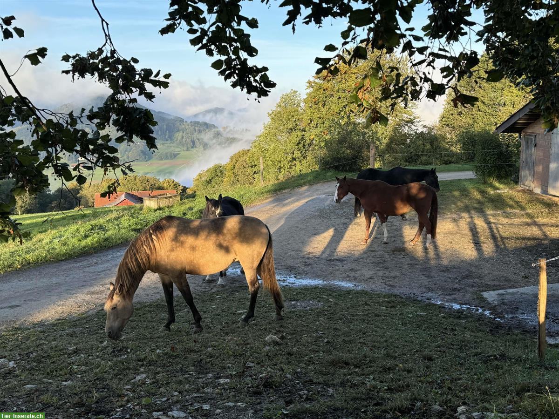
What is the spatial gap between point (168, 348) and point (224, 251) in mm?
1453

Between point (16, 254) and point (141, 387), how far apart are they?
34.9 feet

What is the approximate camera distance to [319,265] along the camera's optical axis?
10.2m

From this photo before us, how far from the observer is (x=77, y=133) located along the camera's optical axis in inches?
123

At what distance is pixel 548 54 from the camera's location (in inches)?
154

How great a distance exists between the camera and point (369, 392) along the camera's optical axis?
153 inches

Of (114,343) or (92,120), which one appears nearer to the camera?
(92,120)

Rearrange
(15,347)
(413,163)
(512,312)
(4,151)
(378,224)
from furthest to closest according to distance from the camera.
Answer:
1. (413,163)
2. (378,224)
3. (512,312)
4. (15,347)
5. (4,151)

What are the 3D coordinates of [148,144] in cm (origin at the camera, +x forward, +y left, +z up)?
(338, 97, 48)

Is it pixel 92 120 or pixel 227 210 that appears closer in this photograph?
pixel 92 120

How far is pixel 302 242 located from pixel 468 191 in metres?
8.64

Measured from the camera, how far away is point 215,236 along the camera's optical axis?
6.15m

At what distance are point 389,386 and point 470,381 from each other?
0.70 meters

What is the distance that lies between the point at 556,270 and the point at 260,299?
5.94 metres

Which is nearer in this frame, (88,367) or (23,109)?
(23,109)

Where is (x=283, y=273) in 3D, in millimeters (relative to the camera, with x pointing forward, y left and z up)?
(9672, -93, -1361)

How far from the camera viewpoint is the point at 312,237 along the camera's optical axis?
12758 millimetres

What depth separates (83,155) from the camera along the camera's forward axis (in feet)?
10.4

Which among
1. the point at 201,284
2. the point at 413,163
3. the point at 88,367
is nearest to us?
the point at 88,367

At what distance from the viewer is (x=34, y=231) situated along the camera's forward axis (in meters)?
20.4

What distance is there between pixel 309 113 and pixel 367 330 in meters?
33.4

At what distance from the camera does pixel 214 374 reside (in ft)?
14.8

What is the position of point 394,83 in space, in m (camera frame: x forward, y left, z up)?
(3.42, -0.86, 0.94)
